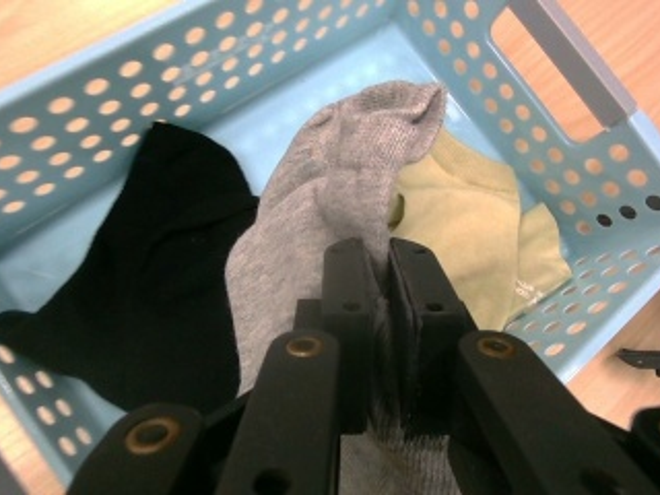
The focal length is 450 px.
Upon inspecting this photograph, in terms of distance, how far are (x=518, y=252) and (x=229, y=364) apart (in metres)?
0.163

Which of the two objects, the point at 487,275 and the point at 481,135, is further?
the point at 481,135

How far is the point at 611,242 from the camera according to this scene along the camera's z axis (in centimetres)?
24.5

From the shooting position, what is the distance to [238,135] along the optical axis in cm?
25.1

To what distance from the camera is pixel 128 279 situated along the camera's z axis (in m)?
0.213

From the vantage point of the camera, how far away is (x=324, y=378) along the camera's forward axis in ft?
0.208

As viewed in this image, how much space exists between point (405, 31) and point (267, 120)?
0.353 feet

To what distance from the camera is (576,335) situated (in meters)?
0.190

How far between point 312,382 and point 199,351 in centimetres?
16.6

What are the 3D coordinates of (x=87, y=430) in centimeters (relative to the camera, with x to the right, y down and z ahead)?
(-10.6, 8.0, 19.5)

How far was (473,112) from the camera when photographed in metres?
0.274

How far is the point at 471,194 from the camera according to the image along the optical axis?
0.256m

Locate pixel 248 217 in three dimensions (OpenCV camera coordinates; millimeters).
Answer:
(-40, -15, 222)

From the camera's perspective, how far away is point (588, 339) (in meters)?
0.180

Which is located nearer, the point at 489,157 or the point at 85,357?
the point at 85,357

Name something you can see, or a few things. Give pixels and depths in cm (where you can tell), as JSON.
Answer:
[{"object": "pale yellow sock", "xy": [483, 238], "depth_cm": 24.8}, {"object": "black sock", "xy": [151, 279], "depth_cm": 21.4}, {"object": "grey sock", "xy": [339, 194]}]

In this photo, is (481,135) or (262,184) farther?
(481,135)

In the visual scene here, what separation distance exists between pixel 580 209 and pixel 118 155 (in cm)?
25.1
